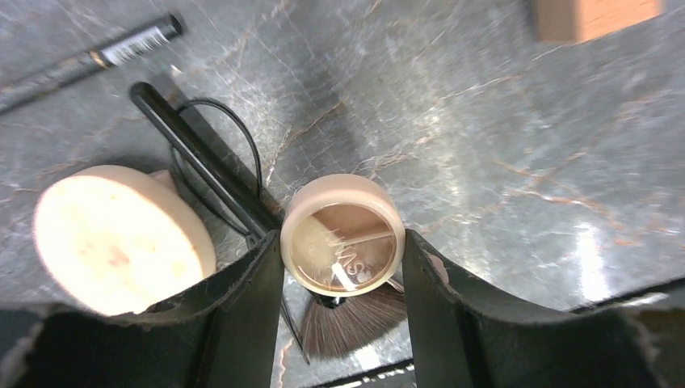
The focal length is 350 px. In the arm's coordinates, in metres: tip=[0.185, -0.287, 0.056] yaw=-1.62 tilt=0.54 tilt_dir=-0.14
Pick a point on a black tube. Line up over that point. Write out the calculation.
Black tube: pixel (150, 35)
Where the gripper would land: (343, 238)
Offset right in the picture ≈ -0.077 m
Offset up in the picture ≈ 0.081 m
Picture right, in the arm's axes = (cos(yaw), sin(yaw)) = (cos(-1.62), sin(-1.62)) = (-0.049, -0.999)
Picture up, in the arm's axes = (-sin(yaw), cos(yaw)) = (0.999, -0.049)
Move = offset right × picture right + offset up × picture up = -0.077 × (-0.049, -0.999) + 0.081 × (0.999, -0.049) = (0.085, 0.073) m
Target = tip + move = (0.185, -0.287) + (0.085, 0.073) = (0.270, -0.214) m
Length of the move = √(0.085² + 0.073²) = 0.112 m
Lined up to begin with (within 0.02 m)? 0.112 ≥ 0.02, so no
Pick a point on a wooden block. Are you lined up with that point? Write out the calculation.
Wooden block: pixel (574, 20)
Where the gripper would land: (343, 238)
Offset right in the picture ≈ 0.089 m
Offset up in the picture ≈ 0.084 m
Picture right, in the arm's axes = (cos(yaw), sin(yaw)) = (cos(-1.62), sin(-1.62)) = (-0.049, -0.999)
Picture up, in the arm's axes = (-sin(yaw), cos(yaw)) = (0.999, -0.049)
Move = offset right × picture right + offset up × picture up = 0.089 × (-0.049, -0.999) + 0.084 × (0.999, -0.049) = (0.080, -0.093) m
Target = tip + move = (0.185, -0.287) + (0.080, -0.093) = (0.265, -0.380) m
Length of the move = √(0.080² + (-0.093)²) = 0.123 m
Lined up (within 0.02 m)? 0.123 ≥ 0.02, so no
